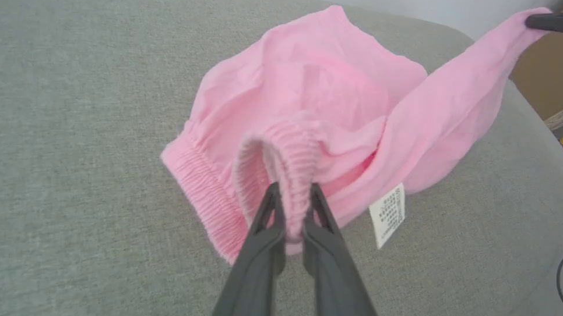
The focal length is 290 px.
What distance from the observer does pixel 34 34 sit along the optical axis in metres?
0.225

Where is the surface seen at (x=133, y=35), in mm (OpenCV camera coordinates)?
(-125, -103, 253)

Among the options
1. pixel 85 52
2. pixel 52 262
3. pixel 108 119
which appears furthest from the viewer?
pixel 85 52

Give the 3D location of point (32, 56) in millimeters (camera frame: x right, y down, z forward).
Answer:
(-176, -72, 212)

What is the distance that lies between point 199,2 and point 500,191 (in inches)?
15.76

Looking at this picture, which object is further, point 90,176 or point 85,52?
point 85,52

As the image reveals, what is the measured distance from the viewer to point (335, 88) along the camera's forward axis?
10.77 inches

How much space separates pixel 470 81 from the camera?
191 mm

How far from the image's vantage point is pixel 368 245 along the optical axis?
0.703ft

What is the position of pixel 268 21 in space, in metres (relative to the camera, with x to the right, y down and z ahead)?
(-0.015, -0.157, 0.335)

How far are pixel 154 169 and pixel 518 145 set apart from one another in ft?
1.529

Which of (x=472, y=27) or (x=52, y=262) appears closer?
(x=52, y=262)

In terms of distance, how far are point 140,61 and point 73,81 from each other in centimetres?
5.0

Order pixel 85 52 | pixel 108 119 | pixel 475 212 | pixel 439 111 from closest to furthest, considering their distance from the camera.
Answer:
pixel 439 111 < pixel 108 119 < pixel 85 52 < pixel 475 212

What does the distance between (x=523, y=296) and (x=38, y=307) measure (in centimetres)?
37.6

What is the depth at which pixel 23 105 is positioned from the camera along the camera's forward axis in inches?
7.47

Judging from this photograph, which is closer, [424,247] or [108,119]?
[108,119]

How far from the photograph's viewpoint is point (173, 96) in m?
0.227

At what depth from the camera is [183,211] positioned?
183 millimetres

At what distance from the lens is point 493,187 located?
0.306 metres

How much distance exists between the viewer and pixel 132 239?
16.7 cm

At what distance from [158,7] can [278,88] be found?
151 mm

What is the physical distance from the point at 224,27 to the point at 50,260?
0.246 meters
